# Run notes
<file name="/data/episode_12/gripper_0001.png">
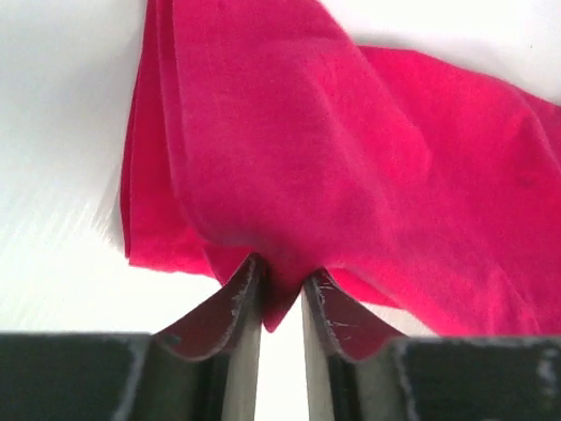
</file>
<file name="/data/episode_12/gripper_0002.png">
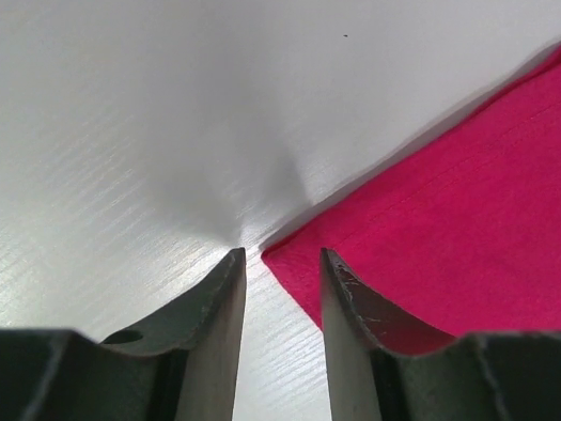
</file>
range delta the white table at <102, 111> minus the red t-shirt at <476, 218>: -3.8 cm
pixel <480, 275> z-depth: 18.1 cm
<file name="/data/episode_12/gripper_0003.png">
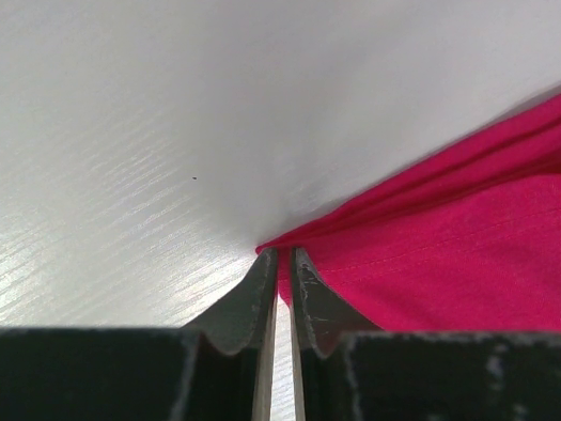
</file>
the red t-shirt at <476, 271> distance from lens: 16.6 cm
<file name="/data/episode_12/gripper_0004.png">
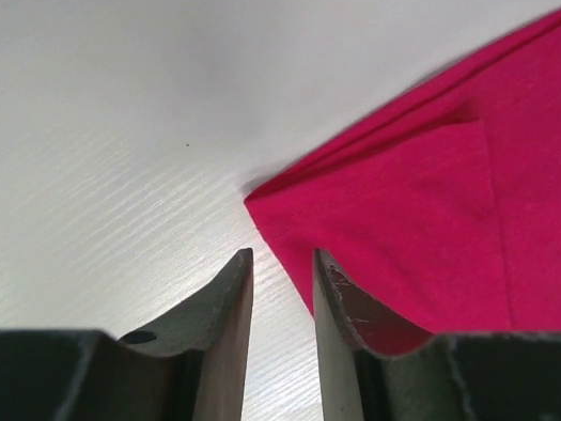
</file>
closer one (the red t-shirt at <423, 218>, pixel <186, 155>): Pixel <186, 155>
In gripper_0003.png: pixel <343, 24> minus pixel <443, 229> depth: -2.6 cm
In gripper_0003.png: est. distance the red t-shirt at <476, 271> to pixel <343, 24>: 10.8 cm
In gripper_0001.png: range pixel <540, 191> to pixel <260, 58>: 23.3 cm
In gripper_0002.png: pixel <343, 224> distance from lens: 16.2 cm
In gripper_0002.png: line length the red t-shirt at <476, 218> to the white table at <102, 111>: 14.7 cm
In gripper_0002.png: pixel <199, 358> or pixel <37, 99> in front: Pixel <199, 358>
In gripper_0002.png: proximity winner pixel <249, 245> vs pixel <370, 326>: Pixel <370, 326>
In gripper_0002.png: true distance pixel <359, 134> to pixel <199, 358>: 10.0 cm
